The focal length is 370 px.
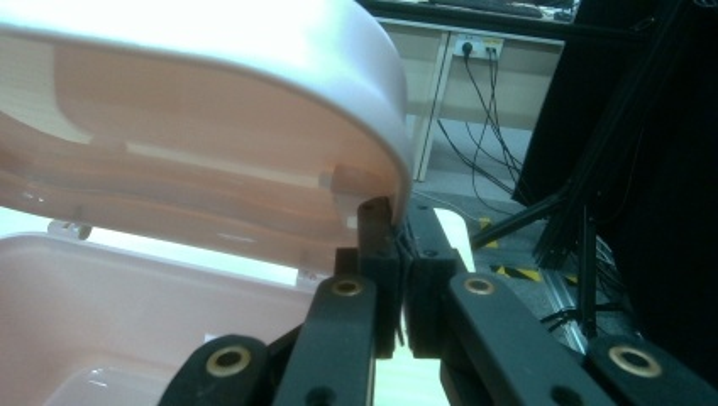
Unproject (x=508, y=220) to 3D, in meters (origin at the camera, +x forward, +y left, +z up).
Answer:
(1.252, -0.512, -0.061)

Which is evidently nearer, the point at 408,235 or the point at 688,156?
the point at 408,235

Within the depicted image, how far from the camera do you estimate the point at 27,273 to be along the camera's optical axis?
0.213m

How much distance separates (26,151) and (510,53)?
1.476 meters

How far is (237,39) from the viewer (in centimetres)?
6.6

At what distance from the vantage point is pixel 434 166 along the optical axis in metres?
1.819

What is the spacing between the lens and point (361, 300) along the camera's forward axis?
0.067 meters

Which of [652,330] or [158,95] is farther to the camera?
[652,330]

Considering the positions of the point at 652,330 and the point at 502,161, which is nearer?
the point at 652,330

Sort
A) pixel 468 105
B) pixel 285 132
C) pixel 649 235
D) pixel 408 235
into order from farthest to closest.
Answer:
pixel 468 105 > pixel 649 235 > pixel 285 132 > pixel 408 235

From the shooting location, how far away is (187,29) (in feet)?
0.214

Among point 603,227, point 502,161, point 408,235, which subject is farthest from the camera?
point 502,161

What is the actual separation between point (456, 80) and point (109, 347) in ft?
4.735

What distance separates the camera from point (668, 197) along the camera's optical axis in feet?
3.279

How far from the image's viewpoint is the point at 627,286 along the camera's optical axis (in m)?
1.125

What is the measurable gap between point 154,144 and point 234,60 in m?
0.138

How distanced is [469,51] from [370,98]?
4.846 feet

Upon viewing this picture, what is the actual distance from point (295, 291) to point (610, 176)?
1.198 meters

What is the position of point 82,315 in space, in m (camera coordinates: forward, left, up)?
(0.239, 0.181, -0.074)

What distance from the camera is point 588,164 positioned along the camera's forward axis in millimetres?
1093

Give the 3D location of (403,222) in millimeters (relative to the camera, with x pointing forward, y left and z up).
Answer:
(95, -12, -5)

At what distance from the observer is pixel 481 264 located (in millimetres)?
1276

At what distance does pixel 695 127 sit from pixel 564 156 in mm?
336
